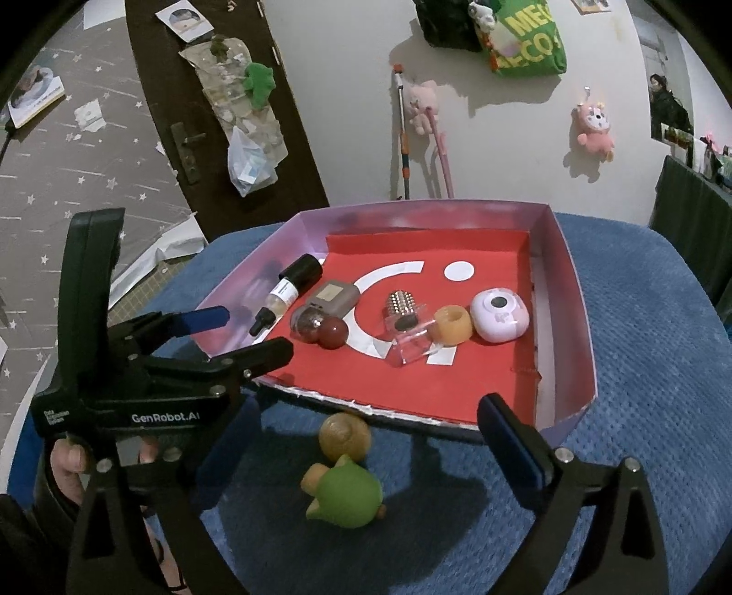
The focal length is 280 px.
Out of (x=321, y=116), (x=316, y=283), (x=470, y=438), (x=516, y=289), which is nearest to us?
(x=470, y=438)

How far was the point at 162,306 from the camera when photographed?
1.442 feet

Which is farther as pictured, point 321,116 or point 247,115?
point 321,116

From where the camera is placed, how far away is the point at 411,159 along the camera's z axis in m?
1.19

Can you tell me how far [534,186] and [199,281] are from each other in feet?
4.38

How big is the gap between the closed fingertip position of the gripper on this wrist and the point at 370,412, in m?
0.03

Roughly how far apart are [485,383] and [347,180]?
1.51m

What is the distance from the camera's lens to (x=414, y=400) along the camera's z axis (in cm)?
19.3

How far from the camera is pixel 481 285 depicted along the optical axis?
25.9cm

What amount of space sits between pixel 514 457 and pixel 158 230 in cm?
102.0

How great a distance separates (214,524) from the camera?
0.15 meters

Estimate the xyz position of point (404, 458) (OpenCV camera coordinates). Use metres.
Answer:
(0.025, 0.091, 0.165)

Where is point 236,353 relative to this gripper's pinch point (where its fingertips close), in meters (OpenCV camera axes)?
(-0.071, -0.017, 0.008)

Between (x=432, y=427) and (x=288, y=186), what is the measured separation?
55.38 inches

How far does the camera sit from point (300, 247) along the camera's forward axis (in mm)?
373

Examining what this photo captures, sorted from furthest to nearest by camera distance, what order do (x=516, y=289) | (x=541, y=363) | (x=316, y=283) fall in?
(x=316, y=283), (x=516, y=289), (x=541, y=363)

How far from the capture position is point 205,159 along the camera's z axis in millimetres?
830

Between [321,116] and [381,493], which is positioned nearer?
[381,493]

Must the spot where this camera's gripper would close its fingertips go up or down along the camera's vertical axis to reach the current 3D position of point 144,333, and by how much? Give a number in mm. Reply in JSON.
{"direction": "up", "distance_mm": 26}

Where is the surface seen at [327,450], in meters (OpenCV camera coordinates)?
(-0.026, 0.087, 0.170)

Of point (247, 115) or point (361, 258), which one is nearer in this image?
point (361, 258)

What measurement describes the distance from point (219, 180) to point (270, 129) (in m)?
0.38

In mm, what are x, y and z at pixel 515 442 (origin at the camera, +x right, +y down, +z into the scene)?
(48, 40, 74)

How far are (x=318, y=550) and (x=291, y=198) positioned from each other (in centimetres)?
144.0

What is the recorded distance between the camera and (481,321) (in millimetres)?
201

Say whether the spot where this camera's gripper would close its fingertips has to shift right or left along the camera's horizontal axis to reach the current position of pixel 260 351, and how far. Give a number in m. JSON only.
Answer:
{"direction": "left", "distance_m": 0.060}

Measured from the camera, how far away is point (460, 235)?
293 millimetres
